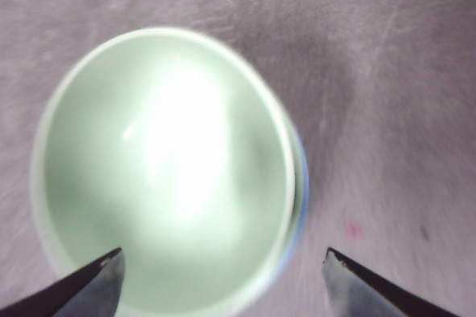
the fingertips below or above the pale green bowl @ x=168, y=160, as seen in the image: Below.
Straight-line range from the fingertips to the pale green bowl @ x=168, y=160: 11.5cm.
